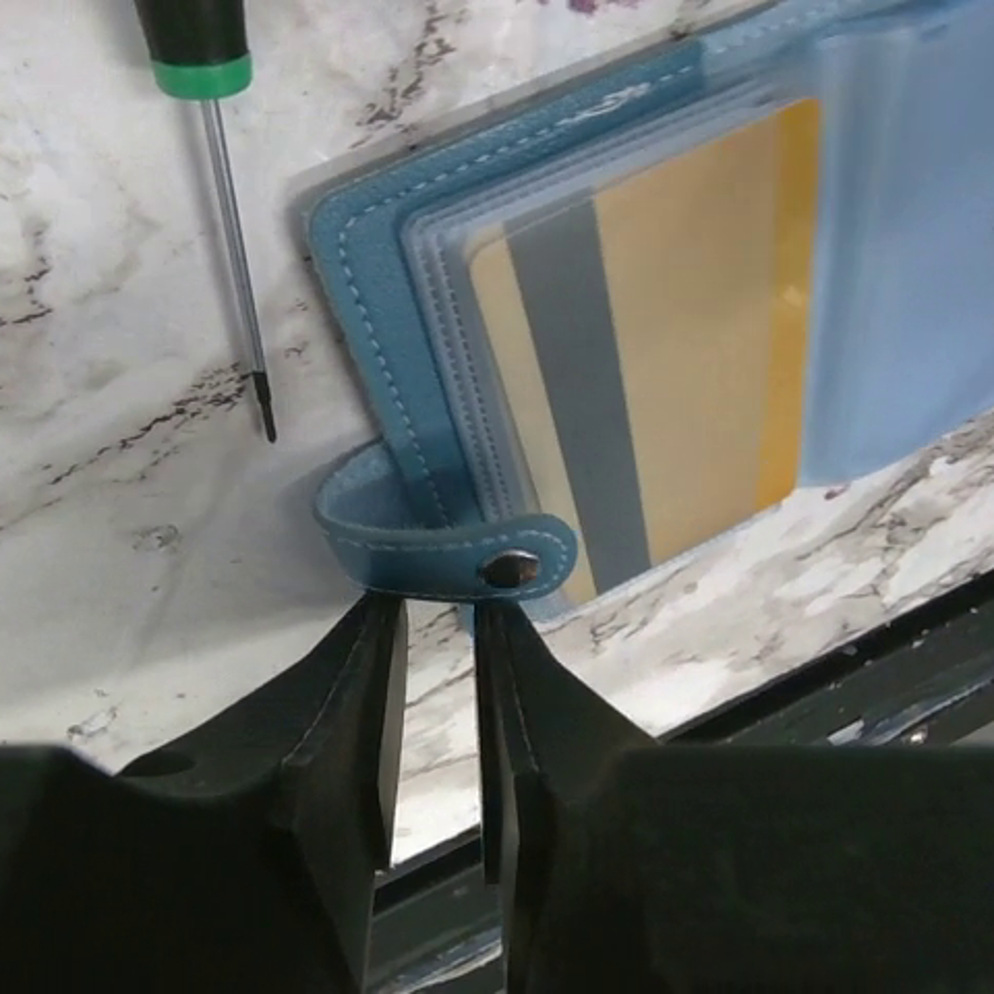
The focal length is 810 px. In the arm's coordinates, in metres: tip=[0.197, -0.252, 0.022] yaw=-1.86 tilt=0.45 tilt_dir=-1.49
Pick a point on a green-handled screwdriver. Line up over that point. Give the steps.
Green-handled screwdriver: pixel (195, 36)
Spot straight below the gripper: (418, 570)
Gap right in the picture ≈ -0.023 m
Gap up in the picture ≈ 0.094 m
Picture right, in the arm's axes = (cos(yaw), sin(yaw)) = (cos(-1.86), sin(-1.86)) = (-0.285, -0.958)
Picture up, in the arm's axes = (-sin(yaw), cos(yaw)) = (0.958, -0.285)
Move = gap right × picture right + gap up × picture up = -0.023 × (-0.285, -0.958) + 0.094 × (0.958, -0.285) = (0.097, -0.005) m
Target = tip + move = (0.197, -0.252) + (0.097, -0.005) = (0.294, -0.257) m
Distance to move = √(0.097² + (-0.005)²) = 0.097 m
Already lined up (within 0.02 m)? 0.097 ≥ 0.02, so no
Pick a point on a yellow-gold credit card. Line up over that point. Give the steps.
Yellow-gold credit card: pixel (642, 301)
Spot straight below the gripper: (418, 570)
Gap right in the picture ≈ 0.035 m
Gap up in the picture ≈ 0.054 m
Picture right, in the arm's axes = (cos(yaw), sin(yaw)) = (cos(-1.86), sin(-1.86)) = (-0.285, -0.958)
Picture up, in the arm's axes = (-sin(yaw), cos(yaw)) = (0.958, -0.285)
Move = gap right × picture right + gap up × picture up = 0.035 × (-0.285, -0.958) + 0.054 × (0.958, -0.285) = (0.042, -0.049) m
Target = tip + move = (0.197, -0.252) + (0.042, -0.049) = (0.239, -0.301) m
Distance to move = √(0.042² + (-0.049)²) = 0.065 m
Already lined up (within 0.02 m)? 0.065 ≥ 0.02, so no
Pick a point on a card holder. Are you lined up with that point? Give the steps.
Card holder: pixel (740, 268)
Spot straight below the gripper: (418, 570)
Gap right in the picture ≈ 0.052 m
Gap up in the picture ≈ 0.057 m
Picture right, in the arm's axes = (cos(yaw), sin(yaw)) = (cos(-1.86), sin(-1.86)) = (-0.285, -0.958)
Picture up, in the arm's axes = (-sin(yaw), cos(yaw)) = (0.958, -0.285)
Move = gap right × picture right + gap up × picture up = 0.052 × (-0.285, -0.958) + 0.057 × (0.958, -0.285) = (0.040, -0.066) m
Target = tip + move = (0.197, -0.252) + (0.040, -0.066) = (0.237, -0.318) m
Distance to move = √(0.040² + (-0.066)²) = 0.077 m
Lined up (within 0.02 m)? 0.077 ≥ 0.02, so no
